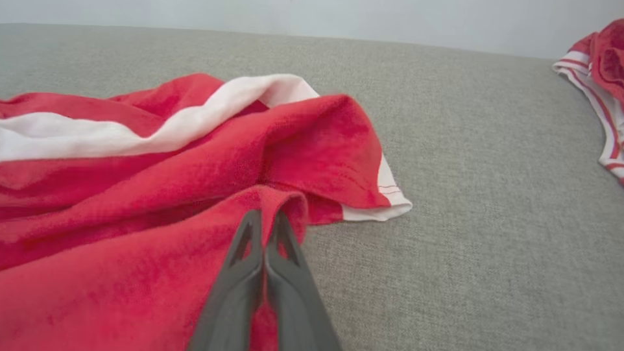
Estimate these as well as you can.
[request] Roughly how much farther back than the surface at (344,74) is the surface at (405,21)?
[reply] The distance from the camera to the surface at (405,21) exceeds that to the surface at (344,74) by 7.7 in.
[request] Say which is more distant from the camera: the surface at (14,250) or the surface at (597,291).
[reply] As for the surface at (14,250) and the surface at (597,291), the farther away is the surface at (597,291).
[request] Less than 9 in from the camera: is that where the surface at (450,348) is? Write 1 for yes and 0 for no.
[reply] 1
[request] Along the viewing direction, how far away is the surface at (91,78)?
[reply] From the look of it, the surface at (91,78) is 10.0 in from the camera.
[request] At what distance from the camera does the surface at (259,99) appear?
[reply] Relative to the camera, the surface at (259,99) sits at a depth of 7.5 in.
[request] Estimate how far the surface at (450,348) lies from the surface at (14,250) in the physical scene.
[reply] The segment joining the surface at (14,250) and the surface at (450,348) has a length of 7.4 in.
